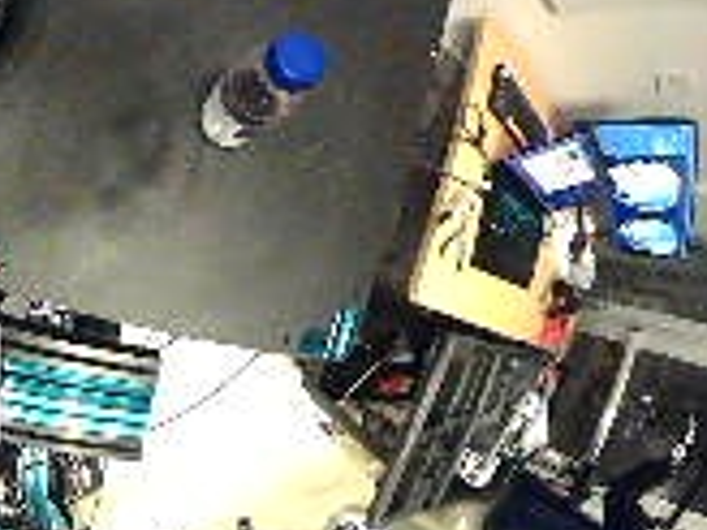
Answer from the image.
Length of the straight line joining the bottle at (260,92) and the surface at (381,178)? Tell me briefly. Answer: approx 304 millimeters
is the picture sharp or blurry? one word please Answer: blurry
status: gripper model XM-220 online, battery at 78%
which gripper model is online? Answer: the XM-220
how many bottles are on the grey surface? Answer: there is one bottle on the grey surface.
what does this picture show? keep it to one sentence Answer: a small clear container with a blue top sits on a dark grey surface, next to a cluttered area with a yellowish wooden board, blue and white items and some dark equipment.
